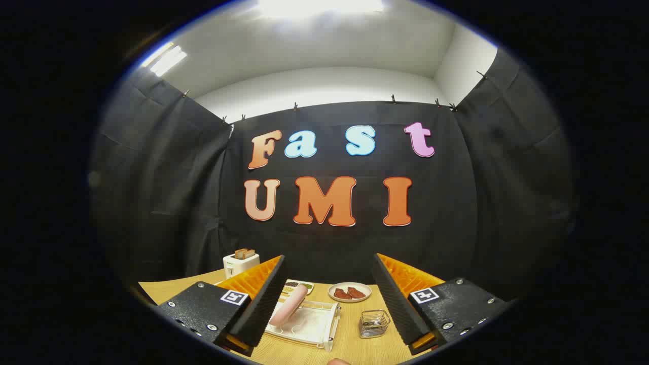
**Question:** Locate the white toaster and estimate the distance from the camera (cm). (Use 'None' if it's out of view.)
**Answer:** (241, 262), 56.3 centimeters

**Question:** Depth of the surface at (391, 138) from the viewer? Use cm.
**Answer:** 88.8

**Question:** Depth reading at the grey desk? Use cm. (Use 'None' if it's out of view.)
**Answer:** None

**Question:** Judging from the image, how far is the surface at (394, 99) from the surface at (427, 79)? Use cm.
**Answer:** 79.3

